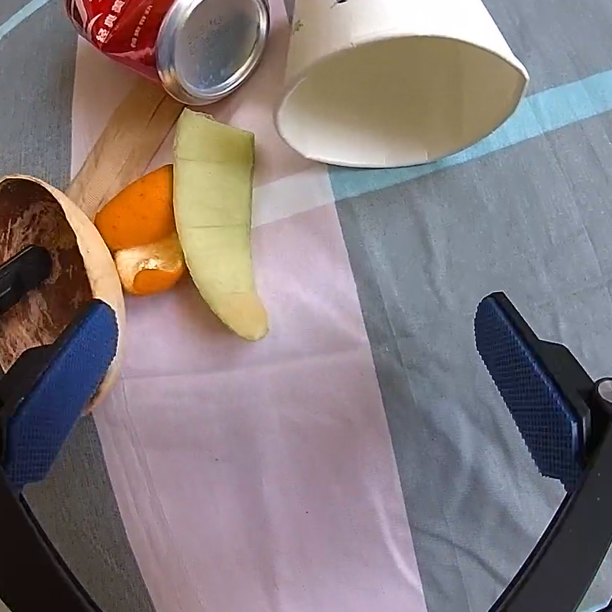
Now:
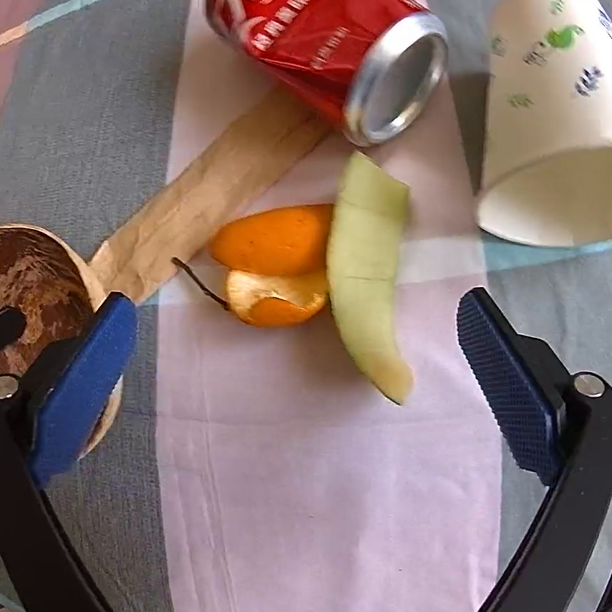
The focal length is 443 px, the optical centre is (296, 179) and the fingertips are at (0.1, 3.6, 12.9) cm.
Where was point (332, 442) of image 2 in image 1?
[218, 386]
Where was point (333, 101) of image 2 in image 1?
[155, 70]
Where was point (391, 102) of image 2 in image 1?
[217, 57]
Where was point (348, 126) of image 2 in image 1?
[169, 88]
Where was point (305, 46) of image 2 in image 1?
[129, 30]
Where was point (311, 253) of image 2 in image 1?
[165, 213]
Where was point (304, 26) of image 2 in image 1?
[129, 12]
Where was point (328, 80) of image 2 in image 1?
[148, 54]
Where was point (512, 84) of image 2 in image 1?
[297, 12]
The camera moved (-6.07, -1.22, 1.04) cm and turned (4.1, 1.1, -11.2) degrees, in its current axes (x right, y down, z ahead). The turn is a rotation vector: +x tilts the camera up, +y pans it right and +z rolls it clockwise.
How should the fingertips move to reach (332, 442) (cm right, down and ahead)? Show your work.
In image 1: (218, 386)
Lens distortion: too large to triangulate
Depth by eye ≈ 13.7 cm
Right of the camera ≈ 1.3 cm
Down from the camera ≈ 9.4 cm
From the fingertips = (right, down, depth) − fingertips = (1.3, 9.4, 13.7) − (0.1, 3.6, 12.9) = (1.2, 5.8, 0.8) cm
Between the fingers? no
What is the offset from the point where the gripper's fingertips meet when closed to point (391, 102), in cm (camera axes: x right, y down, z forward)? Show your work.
In image 1: (217, 57)
Lens distortion: small
With the camera's turn undone = (217, 57) rotated by (-4.1, -1.1, 11.2) degrees = (232, 76)
Disparity in x = 232 − 391 = -159 px
Pixels from centre = 232 − 296 = -64 px
Depth = (focal length × move right − pixels from centre × move ahead) / disparity = (443 × (-6.07) − (-64) × 1.04) / (-159) = (-2689.01 − (-66.56)) / (-159) = -2622.45 / (-159) = 16.5 cm
Right of the camera ≈ 3.7 cm
Down from the camera ≈ -3.0 cm
From the fingertips = (right, down, depth) − fingertips = (3.7, -3.0, 16.5) − (0.1, 3.6, 12.9) = (3.6, -6.6, 3.6) cm
Between the fingers? no
